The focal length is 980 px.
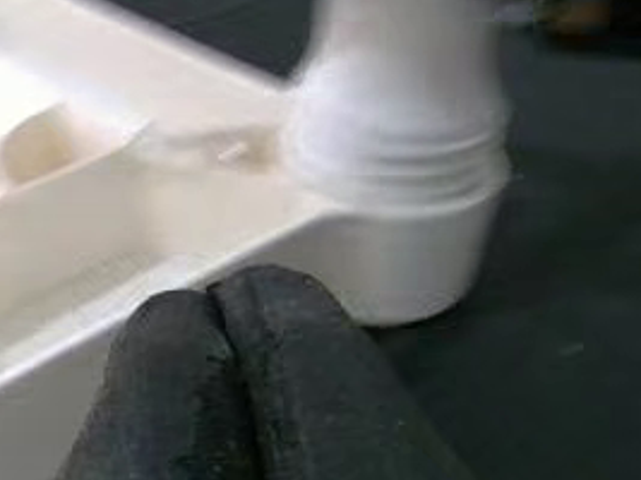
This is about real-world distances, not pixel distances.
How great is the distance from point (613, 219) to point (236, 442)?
11.19 inches

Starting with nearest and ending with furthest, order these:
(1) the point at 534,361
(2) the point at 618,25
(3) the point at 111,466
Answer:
(3) the point at 111,466 → (2) the point at 618,25 → (1) the point at 534,361

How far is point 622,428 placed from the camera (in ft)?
0.84

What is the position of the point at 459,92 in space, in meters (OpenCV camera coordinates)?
(0.032, -0.035, 0.237)

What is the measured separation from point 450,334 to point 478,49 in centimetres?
8.0

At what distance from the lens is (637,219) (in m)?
0.34

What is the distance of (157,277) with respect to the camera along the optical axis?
9.96 inches

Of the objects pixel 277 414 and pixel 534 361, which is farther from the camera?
pixel 534 361

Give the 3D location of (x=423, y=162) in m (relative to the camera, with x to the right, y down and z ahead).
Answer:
(0.024, -0.019, 0.243)

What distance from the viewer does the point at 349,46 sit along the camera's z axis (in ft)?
0.76

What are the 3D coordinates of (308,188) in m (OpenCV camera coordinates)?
(-0.003, -0.013, 0.248)

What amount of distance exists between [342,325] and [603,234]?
0.843ft

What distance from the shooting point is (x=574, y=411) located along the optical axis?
258mm

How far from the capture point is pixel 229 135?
25.7 centimetres

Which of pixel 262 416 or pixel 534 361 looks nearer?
pixel 262 416

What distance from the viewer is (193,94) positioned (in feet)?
0.96

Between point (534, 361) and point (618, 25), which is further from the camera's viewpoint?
point (534, 361)

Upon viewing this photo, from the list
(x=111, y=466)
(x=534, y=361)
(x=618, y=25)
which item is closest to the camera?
(x=111, y=466)

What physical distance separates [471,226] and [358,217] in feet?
0.10

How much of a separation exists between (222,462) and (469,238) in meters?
0.20

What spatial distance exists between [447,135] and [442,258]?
0.03 m

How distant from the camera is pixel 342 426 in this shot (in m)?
0.07

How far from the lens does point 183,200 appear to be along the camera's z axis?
253mm
